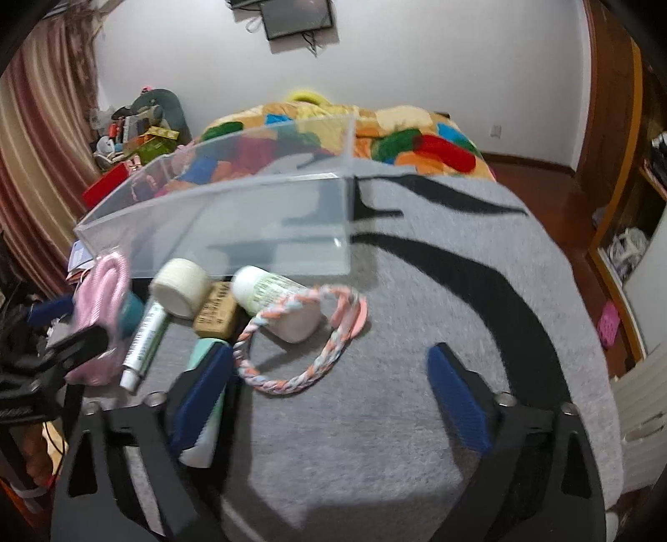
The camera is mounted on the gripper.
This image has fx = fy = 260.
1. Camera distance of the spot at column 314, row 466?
8.7 cm.
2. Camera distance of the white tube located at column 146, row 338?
13.6 cm.
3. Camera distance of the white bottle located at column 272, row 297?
12.7 cm.
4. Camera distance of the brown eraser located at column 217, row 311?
14.4 cm.
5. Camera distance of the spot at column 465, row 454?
8.0 cm.
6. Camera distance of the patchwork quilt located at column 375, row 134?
65.7 cm.
